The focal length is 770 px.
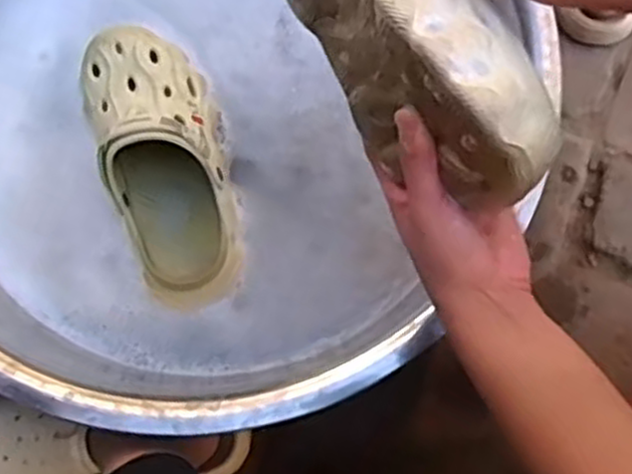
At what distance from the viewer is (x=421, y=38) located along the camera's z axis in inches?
15.18

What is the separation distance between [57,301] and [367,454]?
1.079 ft

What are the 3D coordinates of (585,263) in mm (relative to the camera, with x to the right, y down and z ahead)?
(275, 27, 780)

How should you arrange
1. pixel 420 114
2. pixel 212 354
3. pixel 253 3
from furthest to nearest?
pixel 253 3 → pixel 212 354 → pixel 420 114

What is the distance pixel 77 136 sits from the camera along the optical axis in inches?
29.60

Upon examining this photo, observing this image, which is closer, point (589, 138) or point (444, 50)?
point (444, 50)

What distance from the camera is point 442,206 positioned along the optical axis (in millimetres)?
427

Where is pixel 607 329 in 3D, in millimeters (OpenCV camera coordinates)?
(292, 92, 768)

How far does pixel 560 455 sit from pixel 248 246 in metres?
0.40

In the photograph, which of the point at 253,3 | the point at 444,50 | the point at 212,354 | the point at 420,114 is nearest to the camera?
the point at 444,50

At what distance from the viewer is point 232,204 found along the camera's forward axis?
0.72 metres

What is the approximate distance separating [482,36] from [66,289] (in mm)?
477

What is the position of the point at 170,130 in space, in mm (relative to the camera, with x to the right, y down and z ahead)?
(-124, -91, 668)

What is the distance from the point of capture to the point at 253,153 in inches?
29.65

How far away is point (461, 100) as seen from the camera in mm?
376

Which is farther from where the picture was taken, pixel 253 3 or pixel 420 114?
pixel 253 3

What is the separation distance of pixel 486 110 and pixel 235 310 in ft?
1.30

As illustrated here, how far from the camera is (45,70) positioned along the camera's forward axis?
763 millimetres

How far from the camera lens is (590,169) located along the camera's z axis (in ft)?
2.63

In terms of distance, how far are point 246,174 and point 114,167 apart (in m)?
0.12

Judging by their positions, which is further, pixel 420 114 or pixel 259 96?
pixel 259 96

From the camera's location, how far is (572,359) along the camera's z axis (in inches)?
16.56

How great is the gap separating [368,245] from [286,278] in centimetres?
8.5
